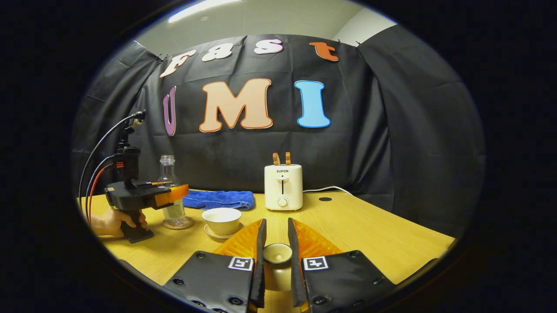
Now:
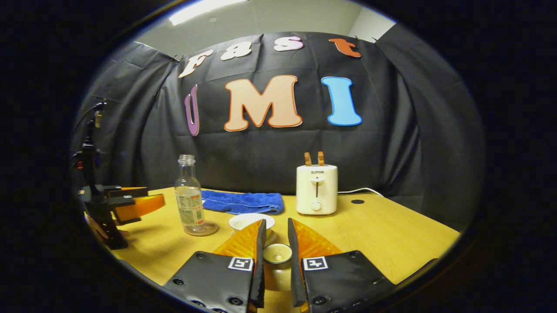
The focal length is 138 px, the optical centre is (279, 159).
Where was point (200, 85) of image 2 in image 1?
[179, 86]
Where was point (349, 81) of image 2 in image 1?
[321, 85]
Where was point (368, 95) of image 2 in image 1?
[339, 99]
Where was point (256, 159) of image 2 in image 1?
[229, 159]
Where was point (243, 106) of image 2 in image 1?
[217, 108]
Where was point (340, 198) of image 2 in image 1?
[308, 196]
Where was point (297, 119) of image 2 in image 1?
[268, 121]
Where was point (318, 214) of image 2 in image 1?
[285, 209]
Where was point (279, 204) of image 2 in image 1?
[249, 201]
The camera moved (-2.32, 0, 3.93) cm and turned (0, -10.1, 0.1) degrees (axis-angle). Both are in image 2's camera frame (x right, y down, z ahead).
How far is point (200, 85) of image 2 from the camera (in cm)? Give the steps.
Same point in image 1: (179, 86)
Lens distortion: too large to triangulate
Depth: about 68.7 cm
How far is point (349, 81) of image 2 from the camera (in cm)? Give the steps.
Same point in image 1: (321, 85)
Lens distortion: too large to triangulate
Depth: about 56.1 cm
